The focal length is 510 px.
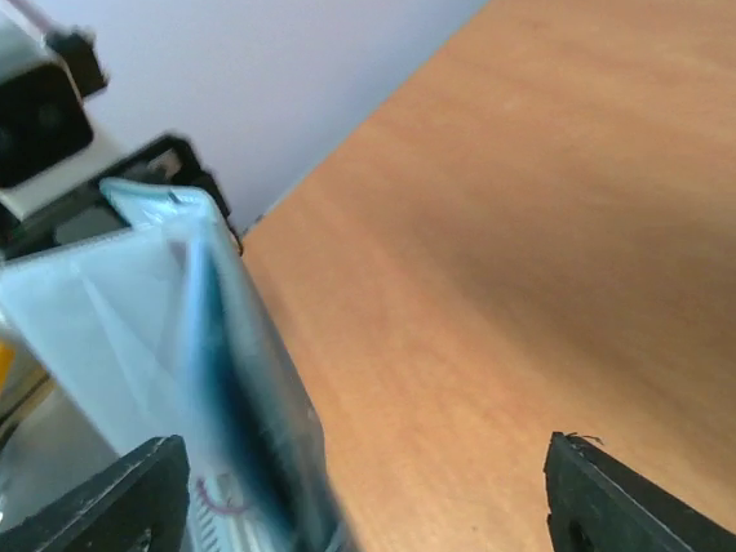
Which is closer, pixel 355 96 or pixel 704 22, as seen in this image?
pixel 704 22

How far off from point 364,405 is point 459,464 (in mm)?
107

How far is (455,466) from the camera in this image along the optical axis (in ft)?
1.224

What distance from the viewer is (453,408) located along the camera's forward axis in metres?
0.399

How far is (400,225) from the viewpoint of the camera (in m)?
0.552

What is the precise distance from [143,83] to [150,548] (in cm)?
68.8

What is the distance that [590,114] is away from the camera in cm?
48.3

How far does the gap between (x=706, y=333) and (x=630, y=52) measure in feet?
1.019

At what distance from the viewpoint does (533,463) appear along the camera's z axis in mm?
343

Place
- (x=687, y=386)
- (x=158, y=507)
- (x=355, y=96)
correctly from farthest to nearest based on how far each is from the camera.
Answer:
(x=355, y=96)
(x=687, y=386)
(x=158, y=507)

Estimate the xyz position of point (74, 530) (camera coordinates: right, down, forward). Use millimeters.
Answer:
(-36, 32, 61)

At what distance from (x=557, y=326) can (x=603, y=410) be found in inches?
2.87

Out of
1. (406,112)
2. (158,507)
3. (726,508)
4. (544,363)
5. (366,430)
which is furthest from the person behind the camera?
(406,112)

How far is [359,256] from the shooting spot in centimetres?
56.4

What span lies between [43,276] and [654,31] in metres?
0.567

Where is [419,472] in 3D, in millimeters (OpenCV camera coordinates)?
(39, 151, 386)

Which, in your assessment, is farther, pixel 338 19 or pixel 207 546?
pixel 338 19

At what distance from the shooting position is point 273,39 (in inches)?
26.97

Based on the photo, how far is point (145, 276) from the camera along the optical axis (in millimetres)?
130

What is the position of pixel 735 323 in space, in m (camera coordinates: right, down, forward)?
(0.232, 0.030, 0.320)

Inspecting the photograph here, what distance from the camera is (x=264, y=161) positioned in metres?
0.771

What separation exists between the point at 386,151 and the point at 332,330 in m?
0.253

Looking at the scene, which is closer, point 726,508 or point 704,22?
point 726,508
